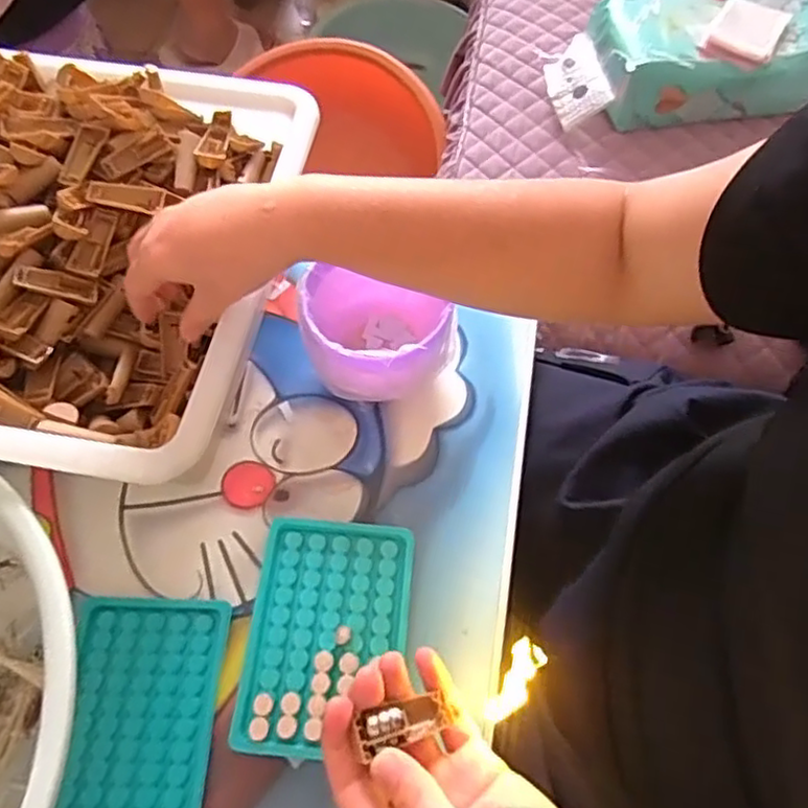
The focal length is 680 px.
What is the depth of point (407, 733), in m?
0.314
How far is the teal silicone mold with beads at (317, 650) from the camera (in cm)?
41.7
